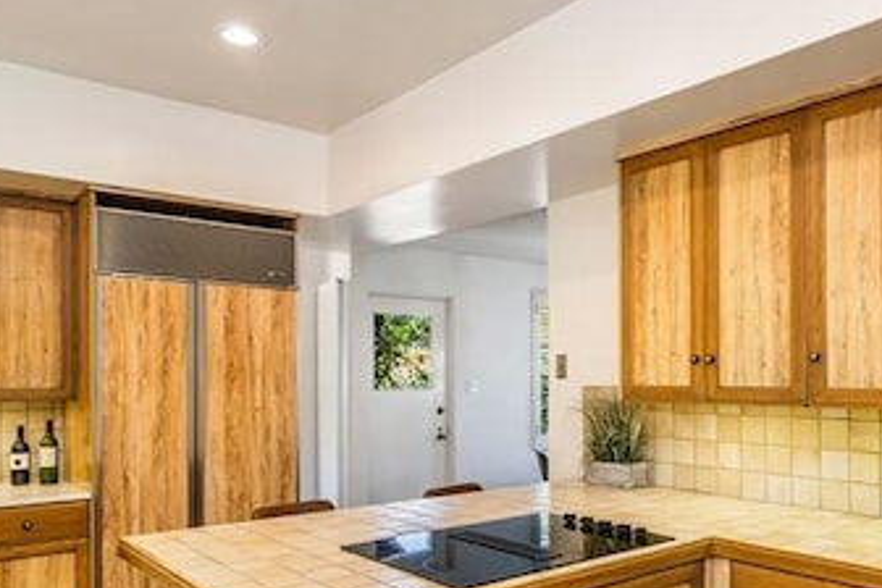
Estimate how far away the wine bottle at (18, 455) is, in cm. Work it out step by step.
Edges: (20, 424), (20, 486)
Actual size ≈ 30.1 cm
Size in pixels = 486 − 424 = 62 px
Focal length ≈ 750 px
Depth = focal length × actual size ÷ size in pixels = 750 × 30.1 ÷ 62 = 364.1 cm
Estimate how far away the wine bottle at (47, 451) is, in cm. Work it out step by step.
Edges: (49, 418), (49, 485)
Actual size ≈ 32.7 cm
Size in pixels = 485 − 418 = 67 px
Depth = focal length × actual size ÷ size in pixels = 750 × 32.7 ÷ 67 = 366.0 cm
